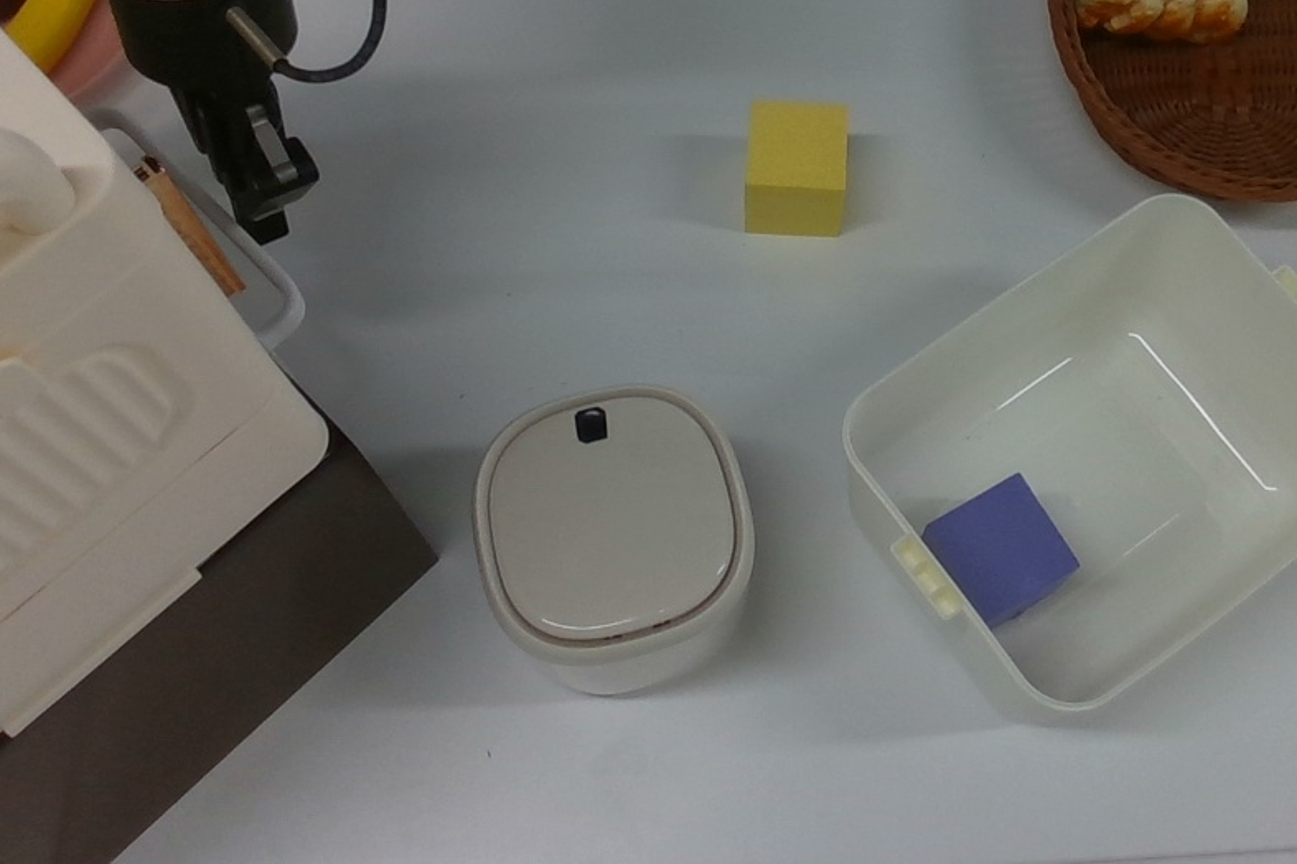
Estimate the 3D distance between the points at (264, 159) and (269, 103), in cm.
2.6
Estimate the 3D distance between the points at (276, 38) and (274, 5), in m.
0.016
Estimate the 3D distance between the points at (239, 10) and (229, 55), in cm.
2.1
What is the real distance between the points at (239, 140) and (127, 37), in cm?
6.5
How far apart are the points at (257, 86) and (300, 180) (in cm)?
4.7
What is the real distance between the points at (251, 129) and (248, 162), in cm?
5.0
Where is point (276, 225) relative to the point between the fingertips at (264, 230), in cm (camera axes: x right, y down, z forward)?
1.2, -0.2, -1.8
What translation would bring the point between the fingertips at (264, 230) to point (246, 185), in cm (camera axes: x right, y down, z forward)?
0.9, -2.0, -5.0
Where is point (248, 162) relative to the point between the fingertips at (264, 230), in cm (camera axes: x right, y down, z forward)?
1.3, -3.1, -5.9
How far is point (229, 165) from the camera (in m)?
0.698
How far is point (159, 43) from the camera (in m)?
0.621
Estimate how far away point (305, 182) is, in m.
0.673
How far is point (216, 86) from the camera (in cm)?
64.0
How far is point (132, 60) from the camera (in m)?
0.641
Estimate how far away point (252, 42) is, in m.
0.635
